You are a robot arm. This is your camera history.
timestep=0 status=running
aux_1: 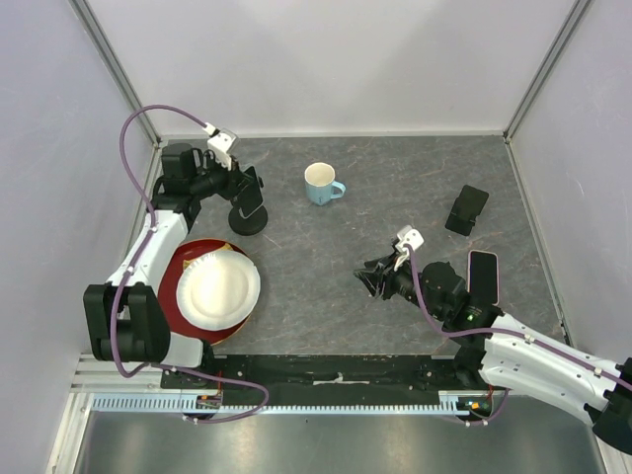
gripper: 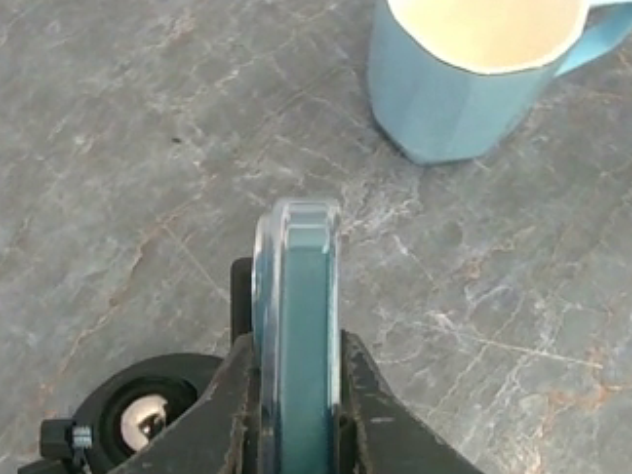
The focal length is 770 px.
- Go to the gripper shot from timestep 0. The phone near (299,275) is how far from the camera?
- Approx. 11.1 centimetres
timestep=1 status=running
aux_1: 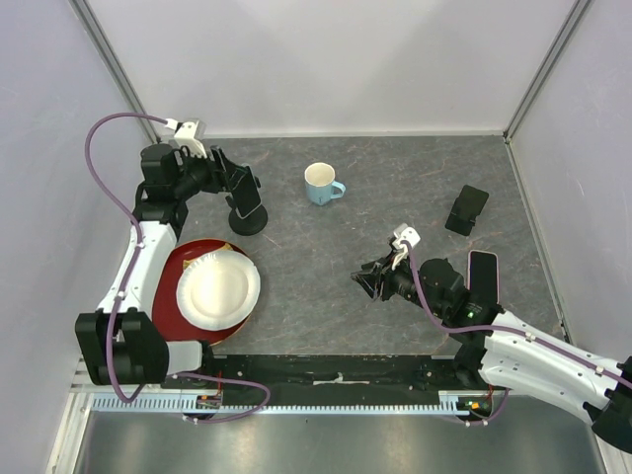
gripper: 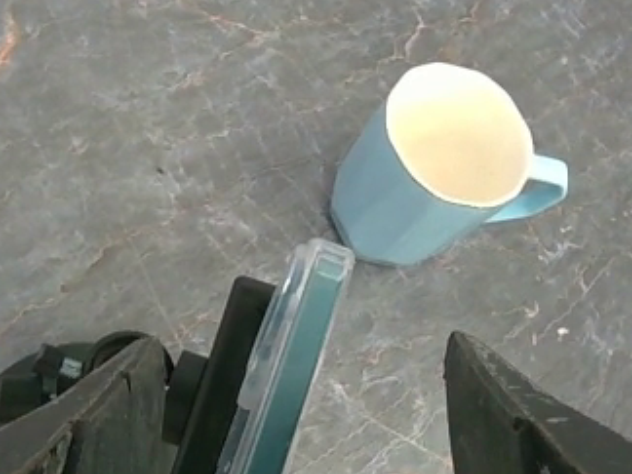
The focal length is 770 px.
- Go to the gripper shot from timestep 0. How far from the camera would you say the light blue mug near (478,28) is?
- Approx. 30.2 centimetres
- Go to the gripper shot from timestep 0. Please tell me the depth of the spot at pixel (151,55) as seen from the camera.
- Approx. 41.1 centimetres
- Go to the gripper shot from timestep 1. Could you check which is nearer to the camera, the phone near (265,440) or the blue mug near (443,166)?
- The phone
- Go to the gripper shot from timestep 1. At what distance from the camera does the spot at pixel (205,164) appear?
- Approx. 45.6 centimetres
